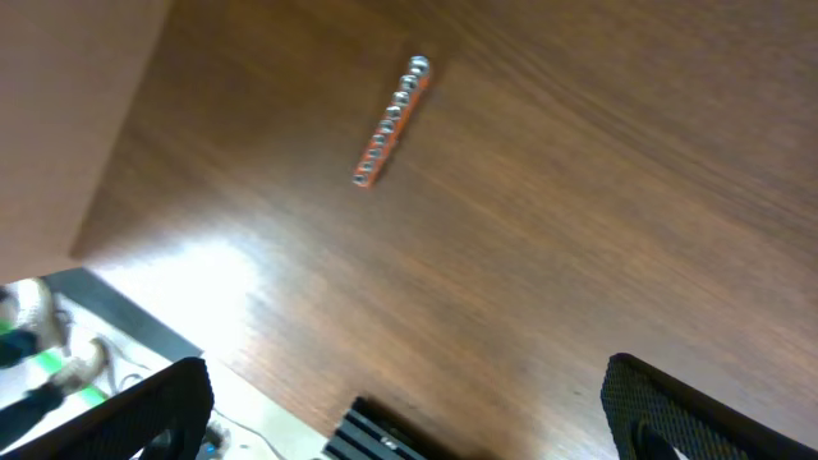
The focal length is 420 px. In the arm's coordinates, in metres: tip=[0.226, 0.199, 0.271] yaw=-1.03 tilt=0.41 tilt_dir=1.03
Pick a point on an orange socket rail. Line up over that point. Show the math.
Orange socket rail: pixel (413, 84)
Spot straight below the gripper: (471, 240)
Offset right in the picture ≈ -0.051 m
Offset up in the picture ≈ 0.132 m
Picture right, in the arm's axes = (cos(yaw), sin(yaw)) = (cos(-1.03), sin(-1.03)) = (0.515, -0.857)
Picture up, in the arm's axes = (-sin(yaw), cos(yaw)) = (0.857, 0.515)
Move = offset right · picture right + offset up · picture up = -0.051 · (0.515, -0.857) + 0.132 · (0.857, 0.515) = (0.087, 0.112) m
Goal = tip + move = (0.226, 0.199) + (0.087, 0.112) = (0.313, 0.311) m
Distance to move = √(0.087² + 0.112²) = 0.142 m
Lined up already (within 0.02 m)? 0.142 ≥ 0.02, so no
